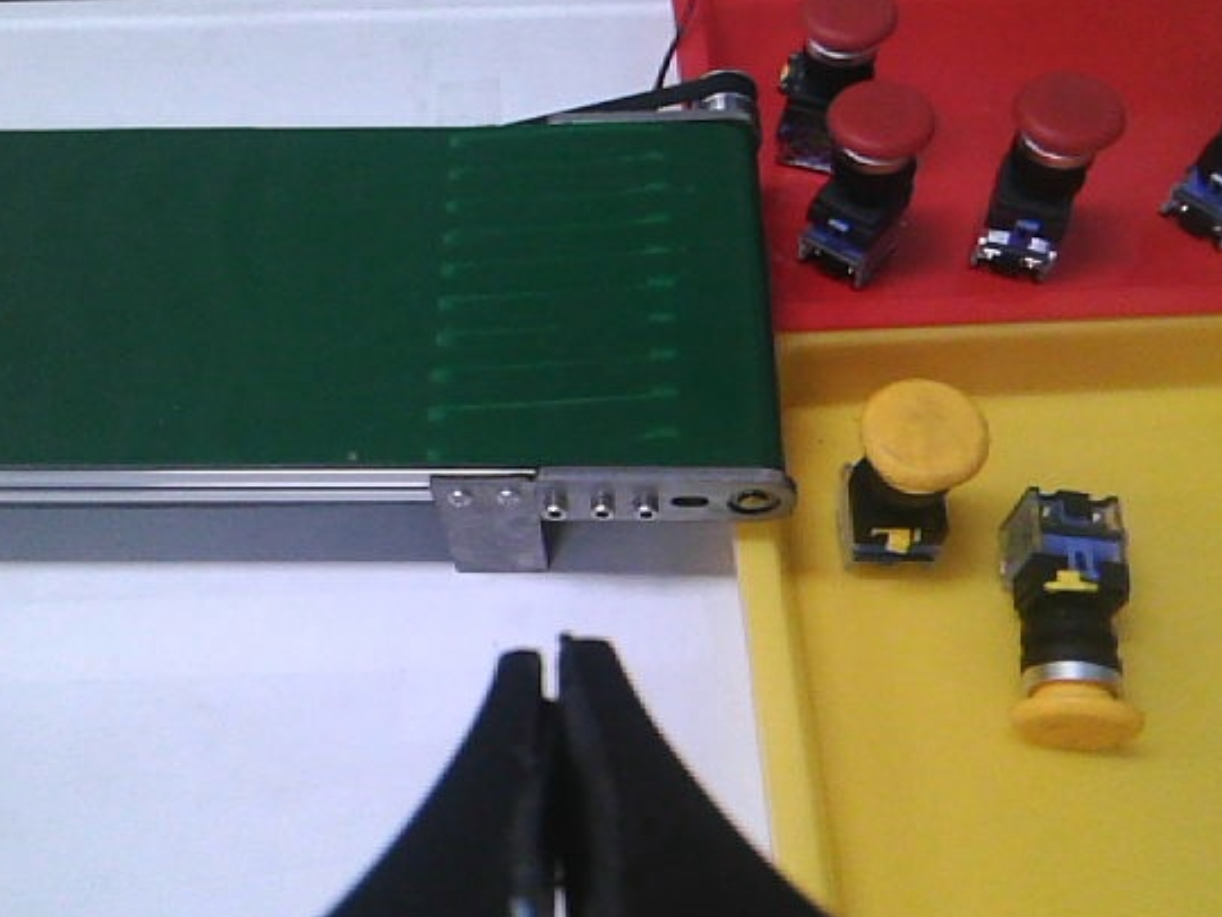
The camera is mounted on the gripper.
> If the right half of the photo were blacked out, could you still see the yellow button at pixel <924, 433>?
No
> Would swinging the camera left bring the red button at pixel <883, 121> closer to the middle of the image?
No
